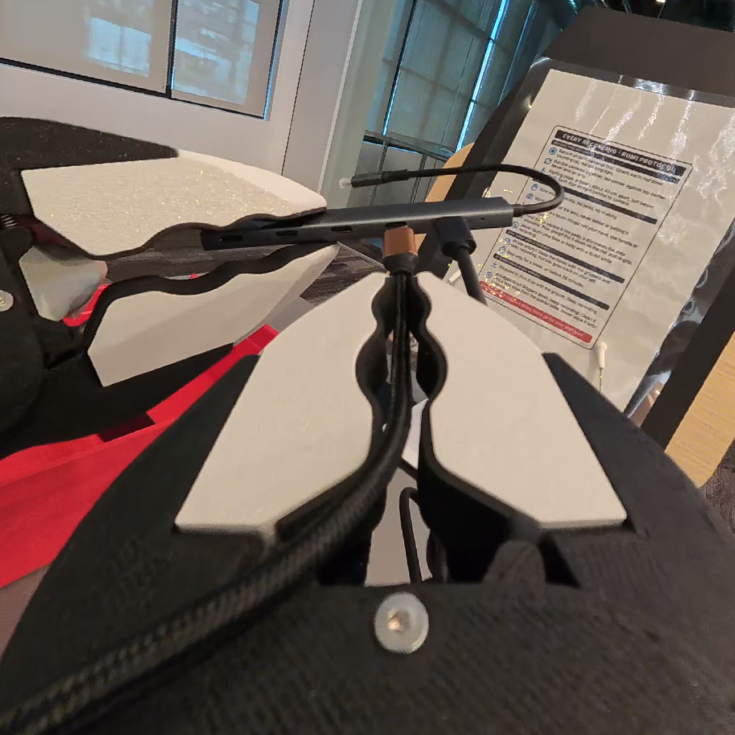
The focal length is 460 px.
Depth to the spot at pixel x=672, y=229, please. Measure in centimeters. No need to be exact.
35 cm.

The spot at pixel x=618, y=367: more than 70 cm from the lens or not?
Nope.

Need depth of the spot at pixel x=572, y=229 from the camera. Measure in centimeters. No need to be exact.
39 cm.

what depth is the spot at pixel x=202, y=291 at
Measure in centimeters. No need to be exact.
16 cm.

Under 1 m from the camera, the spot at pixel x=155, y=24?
Nope.

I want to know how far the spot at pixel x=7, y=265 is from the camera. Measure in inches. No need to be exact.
5 in.

